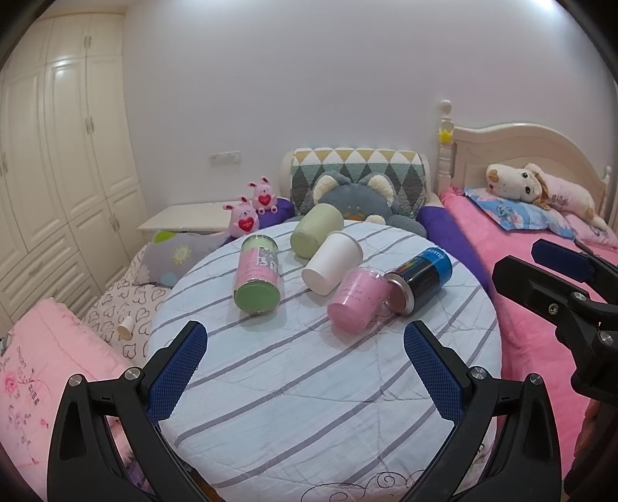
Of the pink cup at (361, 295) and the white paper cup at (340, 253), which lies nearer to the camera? the pink cup
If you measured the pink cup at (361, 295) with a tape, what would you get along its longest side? 8.9 centimeters
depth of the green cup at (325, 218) 45.4 centimeters
